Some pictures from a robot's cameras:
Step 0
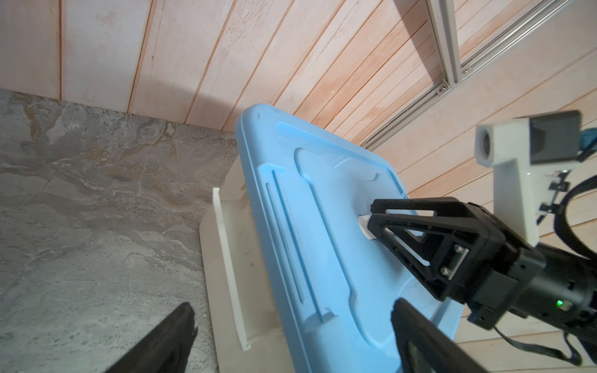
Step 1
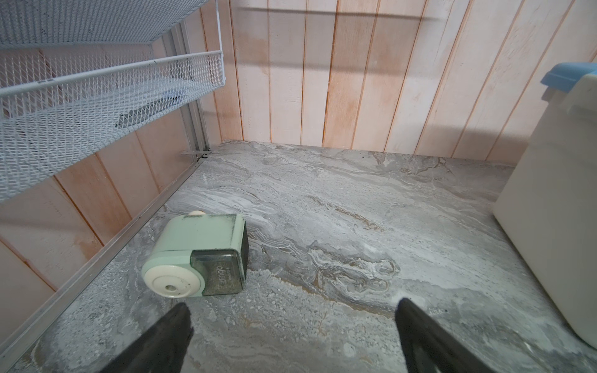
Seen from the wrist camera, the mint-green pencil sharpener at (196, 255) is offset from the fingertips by 8.1 cm left.
